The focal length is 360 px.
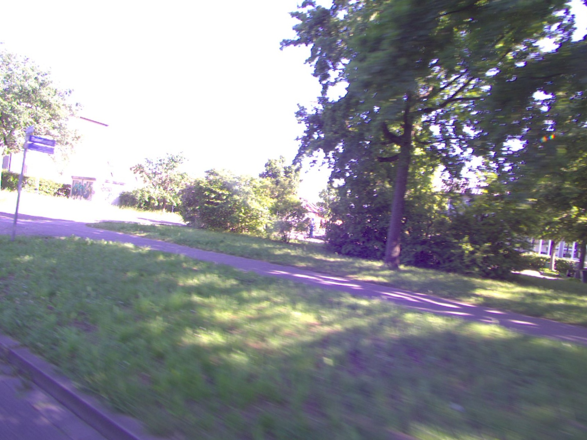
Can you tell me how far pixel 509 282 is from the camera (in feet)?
41.8

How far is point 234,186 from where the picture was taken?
2144 cm

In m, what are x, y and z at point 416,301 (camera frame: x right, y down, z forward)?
(2.73, 1.73, 7.83)

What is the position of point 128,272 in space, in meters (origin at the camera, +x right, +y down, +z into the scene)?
(-3.10, 0.96, 7.04)

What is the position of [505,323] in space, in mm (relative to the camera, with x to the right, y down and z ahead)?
(4055, 1896, 6604)

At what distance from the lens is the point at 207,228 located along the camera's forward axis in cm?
2183

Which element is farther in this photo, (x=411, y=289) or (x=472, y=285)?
(x=472, y=285)

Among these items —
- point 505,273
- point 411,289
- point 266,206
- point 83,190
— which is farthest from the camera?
point 83,190

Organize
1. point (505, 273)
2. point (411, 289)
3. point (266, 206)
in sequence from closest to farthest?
point (411, 289), point (505, 273), point (266, 206)

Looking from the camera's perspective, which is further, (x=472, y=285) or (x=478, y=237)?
(x=478, y=237)

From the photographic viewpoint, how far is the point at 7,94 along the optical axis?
91.4ft

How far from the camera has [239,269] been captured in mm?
9662

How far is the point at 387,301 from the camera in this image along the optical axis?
735 centimetres

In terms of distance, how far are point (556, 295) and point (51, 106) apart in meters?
35.3

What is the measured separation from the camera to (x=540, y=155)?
15.4 ft

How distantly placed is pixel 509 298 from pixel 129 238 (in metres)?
12.9

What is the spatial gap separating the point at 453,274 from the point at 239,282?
901 cm

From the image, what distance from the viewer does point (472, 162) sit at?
1017 centimetres

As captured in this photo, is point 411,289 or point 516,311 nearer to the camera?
point 516,311

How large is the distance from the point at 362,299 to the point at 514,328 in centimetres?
279

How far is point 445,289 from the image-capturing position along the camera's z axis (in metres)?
8.99

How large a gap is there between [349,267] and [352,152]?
11.8ft

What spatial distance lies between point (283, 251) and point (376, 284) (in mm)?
5668
